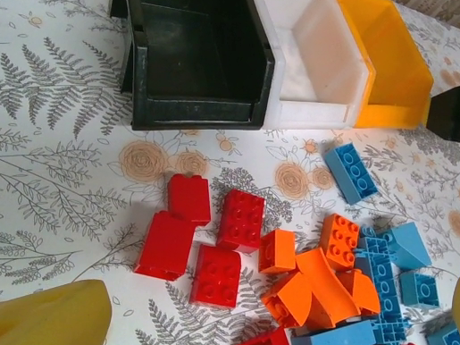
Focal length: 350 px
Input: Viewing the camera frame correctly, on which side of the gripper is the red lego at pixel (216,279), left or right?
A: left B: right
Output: A
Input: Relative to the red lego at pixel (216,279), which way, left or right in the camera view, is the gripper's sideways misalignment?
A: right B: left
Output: A
